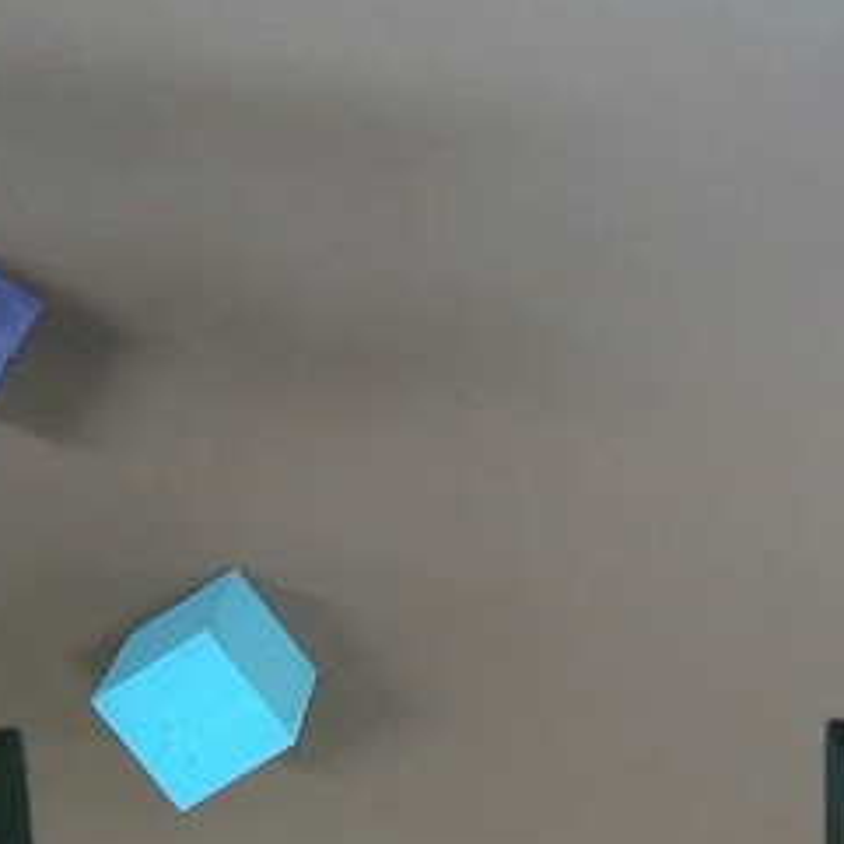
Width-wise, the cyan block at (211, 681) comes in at 0.08 meters.
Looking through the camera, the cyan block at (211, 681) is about 0.54 meters away.
